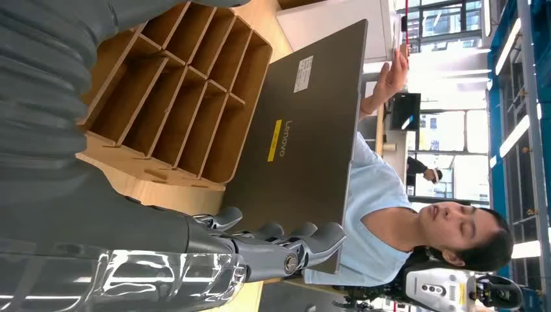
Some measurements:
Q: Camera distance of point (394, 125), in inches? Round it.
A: 108 in.
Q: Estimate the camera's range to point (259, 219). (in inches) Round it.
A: 15 in.
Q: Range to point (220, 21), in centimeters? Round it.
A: 31 cm.
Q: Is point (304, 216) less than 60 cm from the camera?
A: Yes.
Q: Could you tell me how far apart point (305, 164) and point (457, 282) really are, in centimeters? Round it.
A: 167 cm.
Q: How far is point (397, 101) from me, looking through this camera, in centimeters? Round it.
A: 276 cm.
